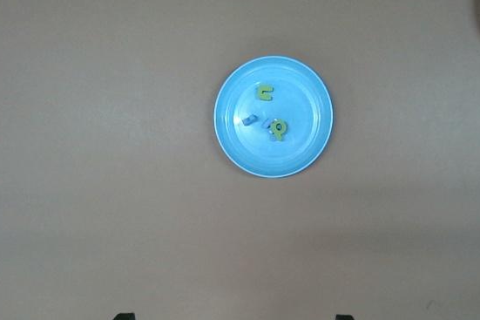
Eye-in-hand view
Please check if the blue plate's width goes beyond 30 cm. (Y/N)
N

